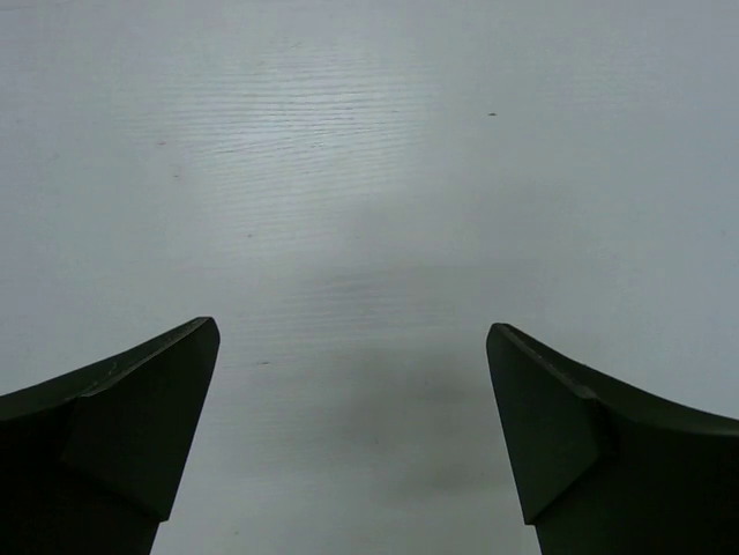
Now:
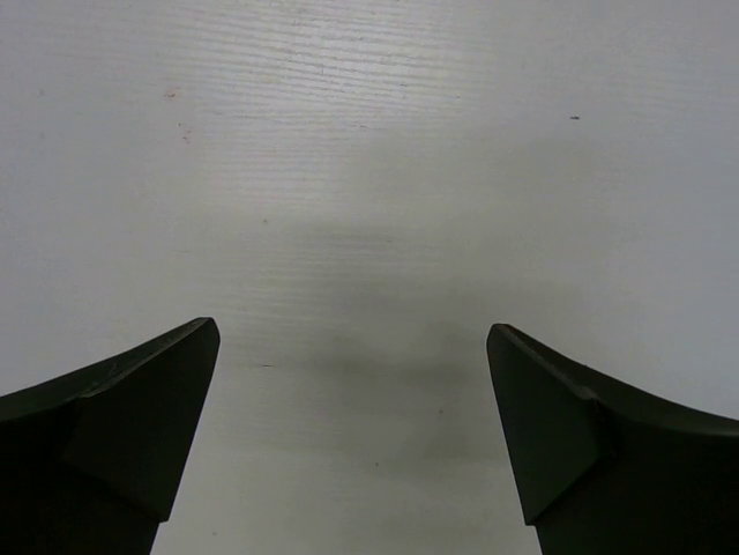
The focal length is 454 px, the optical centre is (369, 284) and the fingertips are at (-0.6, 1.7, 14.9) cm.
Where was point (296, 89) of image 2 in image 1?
[263, 124]
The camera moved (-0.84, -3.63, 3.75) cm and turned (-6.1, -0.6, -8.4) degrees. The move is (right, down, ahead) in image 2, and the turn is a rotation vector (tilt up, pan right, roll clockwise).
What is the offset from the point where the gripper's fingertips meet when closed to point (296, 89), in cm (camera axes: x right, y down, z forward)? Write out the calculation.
Same point in image 1: (263, 124)
Lens distortion: small
Without the rotation = (263, 124) rotated by (6.1, 0.6, 8.4) degrees = (292, 54)
Shift in y = 54 - 89 = -35 px
Pixels from centre = 54 - 284 = -230 px
Depth = (focal length · move down - pixels from centre · move ahead) / shift = (454 · (-3.63) - (-230) · 3.75) / (-35) = (-1648.02 - (-862.5)) / (-35) = -785.52 / (-35) = 22.4 cm
Right of the camera = (x - centre x) · depth / focal length = (296 - 369) · 22.4 / 454 = -3.6 cm
Down from the camera = (y - centre y) · depth / focal length = (89 - 284) · 22.4 / 454 = -9.6 cm
From the fingertips = (right, down, depth) - fingertips = (-3.6, -9.6, 22.4) - (-0.6, 1.7, 14.9) = (-3.0, -11.3, 7.5) cm
If I closed now, would that point be between the fingertips? no
